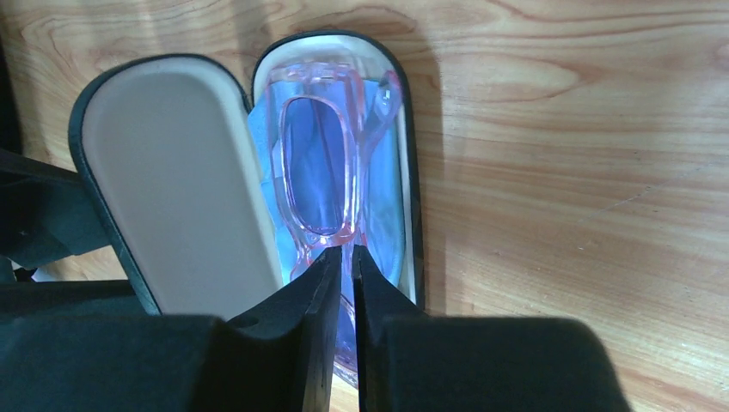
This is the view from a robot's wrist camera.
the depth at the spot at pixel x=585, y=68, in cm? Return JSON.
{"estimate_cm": 10.1}
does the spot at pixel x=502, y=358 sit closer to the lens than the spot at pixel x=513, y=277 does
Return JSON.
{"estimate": true}
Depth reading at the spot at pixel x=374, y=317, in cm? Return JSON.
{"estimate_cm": 7.6}
